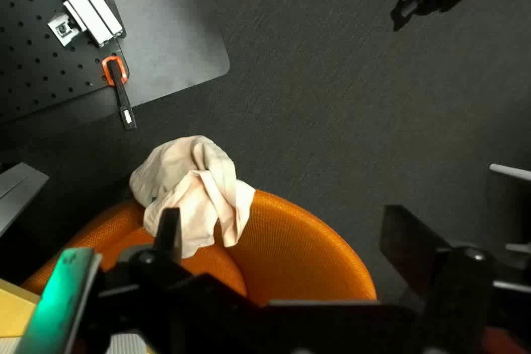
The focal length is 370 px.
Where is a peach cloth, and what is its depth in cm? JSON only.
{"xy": [184, 179], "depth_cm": 53.9}
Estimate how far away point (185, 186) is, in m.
0.542
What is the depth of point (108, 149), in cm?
131.0
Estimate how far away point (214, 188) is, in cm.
54.4
